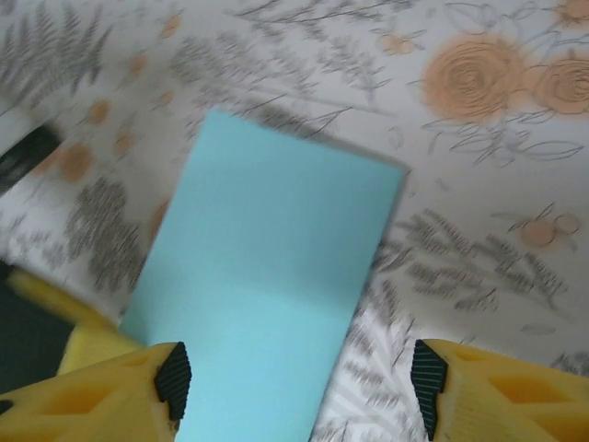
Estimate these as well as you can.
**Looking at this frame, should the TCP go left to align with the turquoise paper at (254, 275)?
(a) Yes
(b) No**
(a)

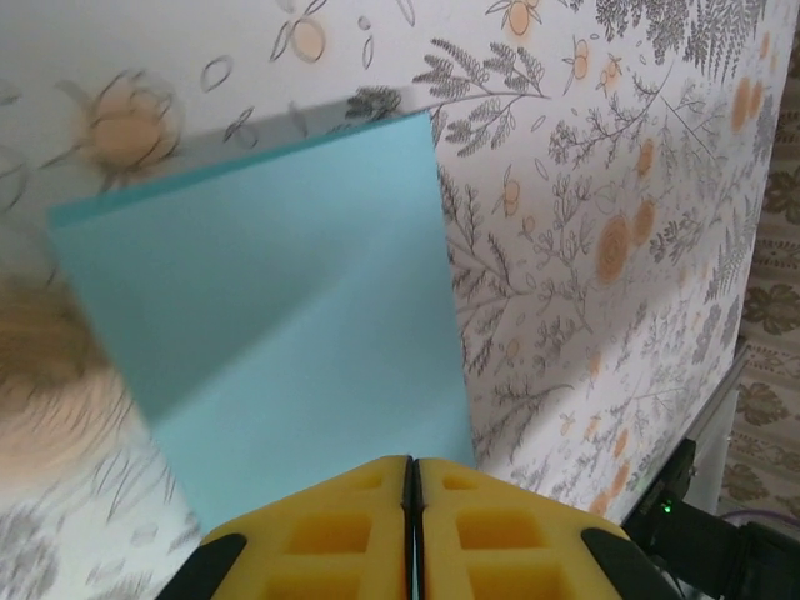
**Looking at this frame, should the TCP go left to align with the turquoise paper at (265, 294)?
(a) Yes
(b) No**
(a)

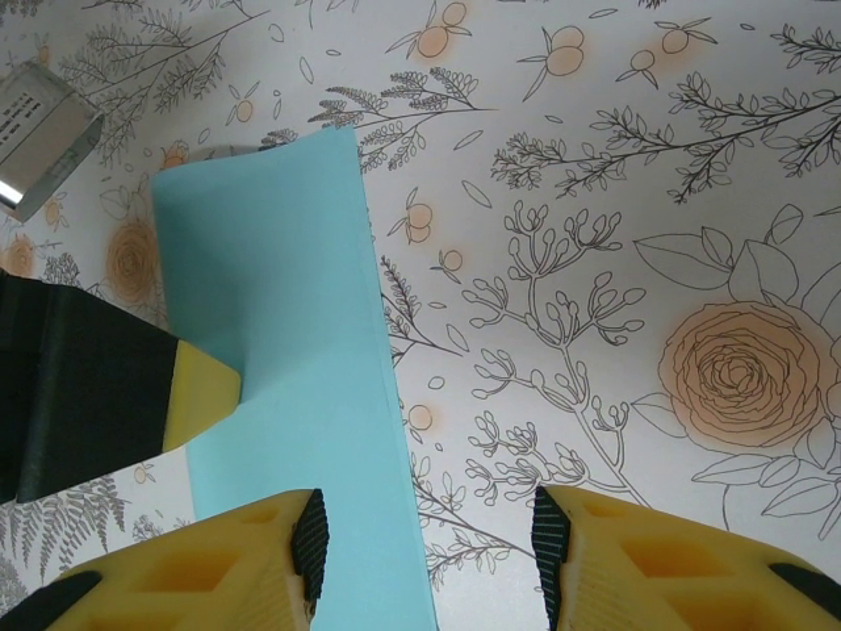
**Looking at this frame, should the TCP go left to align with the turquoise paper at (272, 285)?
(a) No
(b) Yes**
(b)

